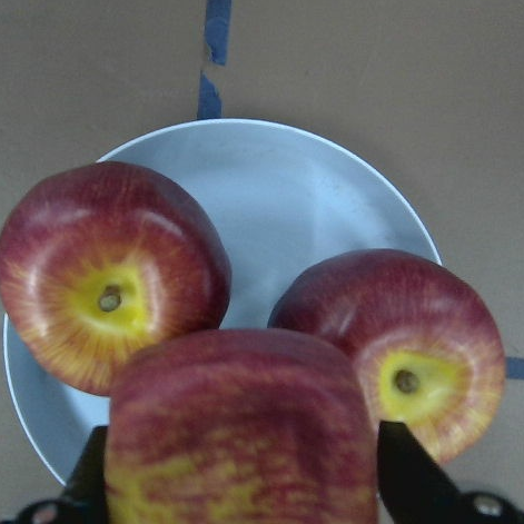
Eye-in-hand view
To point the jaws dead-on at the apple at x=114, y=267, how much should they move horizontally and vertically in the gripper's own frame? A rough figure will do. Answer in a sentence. To point right at the apple at x=114, y=267, I need to shift 4 centimeters left and 6 centimeters up.
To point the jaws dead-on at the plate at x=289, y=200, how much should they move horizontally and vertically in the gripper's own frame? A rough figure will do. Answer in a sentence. To point right at the plate at x=289, y=200, I need to shift 2 centimeters right and 8 centimeters up.
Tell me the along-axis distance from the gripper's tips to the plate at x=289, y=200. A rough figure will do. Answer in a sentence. Looking down the gripper's axis, the fingertips are behind the plate at x=289, y=200 by 7 centimeters.
